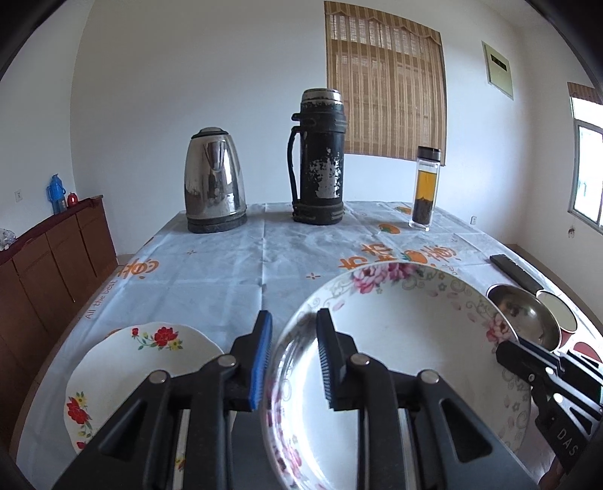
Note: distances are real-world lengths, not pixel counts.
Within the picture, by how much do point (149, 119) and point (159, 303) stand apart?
190.7 centimetres

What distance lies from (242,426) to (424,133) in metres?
2.27

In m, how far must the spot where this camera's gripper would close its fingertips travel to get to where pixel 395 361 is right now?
0.08

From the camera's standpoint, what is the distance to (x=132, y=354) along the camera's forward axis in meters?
0.18

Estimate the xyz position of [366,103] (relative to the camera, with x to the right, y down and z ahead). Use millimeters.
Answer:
(585, -1263, 1508)

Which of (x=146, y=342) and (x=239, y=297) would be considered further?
(x=239, y=297)

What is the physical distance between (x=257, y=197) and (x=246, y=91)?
0.87 meters

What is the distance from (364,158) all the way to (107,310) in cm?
192.2

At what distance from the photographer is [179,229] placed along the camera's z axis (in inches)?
21.28

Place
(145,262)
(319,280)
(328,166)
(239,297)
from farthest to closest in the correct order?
(328,166) > (145,262) > (319,280) > (239,297)

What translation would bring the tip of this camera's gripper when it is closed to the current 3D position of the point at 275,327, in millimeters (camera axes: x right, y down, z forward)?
(-21, 45, 122)

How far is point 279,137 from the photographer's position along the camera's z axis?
1.57 meters

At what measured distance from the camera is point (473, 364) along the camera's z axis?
0.393 feet

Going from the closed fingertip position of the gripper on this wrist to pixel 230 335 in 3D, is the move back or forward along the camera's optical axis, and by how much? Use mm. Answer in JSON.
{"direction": "forward", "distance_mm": 109}

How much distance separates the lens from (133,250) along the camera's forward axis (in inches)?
74.98

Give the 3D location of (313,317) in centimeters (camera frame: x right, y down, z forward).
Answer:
(1.1, 3.3, 12.6)

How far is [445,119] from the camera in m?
1.52

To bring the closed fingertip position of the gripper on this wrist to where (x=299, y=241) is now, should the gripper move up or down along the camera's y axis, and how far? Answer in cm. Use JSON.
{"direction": "up", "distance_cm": 6.7}

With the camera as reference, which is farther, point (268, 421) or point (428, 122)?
point (428, 122)

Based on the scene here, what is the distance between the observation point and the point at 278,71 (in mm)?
1316

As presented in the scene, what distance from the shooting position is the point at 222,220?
514mm

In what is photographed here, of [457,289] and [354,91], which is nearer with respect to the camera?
[457,289]

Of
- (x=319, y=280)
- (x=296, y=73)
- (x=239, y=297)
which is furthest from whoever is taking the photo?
(x=296, y=73)

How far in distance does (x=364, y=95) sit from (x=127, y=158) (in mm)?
2094

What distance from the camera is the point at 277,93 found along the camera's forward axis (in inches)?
55.19

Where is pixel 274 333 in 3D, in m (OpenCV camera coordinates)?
(-0.022, 0.083, 0.245)

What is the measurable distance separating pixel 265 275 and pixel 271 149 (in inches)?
60.00
